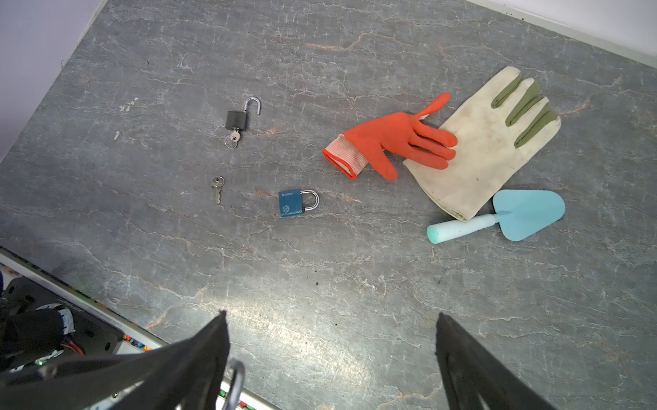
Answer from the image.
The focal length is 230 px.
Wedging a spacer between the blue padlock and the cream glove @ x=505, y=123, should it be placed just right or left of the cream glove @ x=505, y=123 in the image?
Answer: left
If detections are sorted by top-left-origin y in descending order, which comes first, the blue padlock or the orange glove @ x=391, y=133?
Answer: the blue padlock
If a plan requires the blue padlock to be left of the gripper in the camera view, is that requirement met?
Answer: yes
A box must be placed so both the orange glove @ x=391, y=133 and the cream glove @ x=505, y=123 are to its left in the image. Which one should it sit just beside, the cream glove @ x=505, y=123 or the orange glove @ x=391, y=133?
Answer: the cream glove
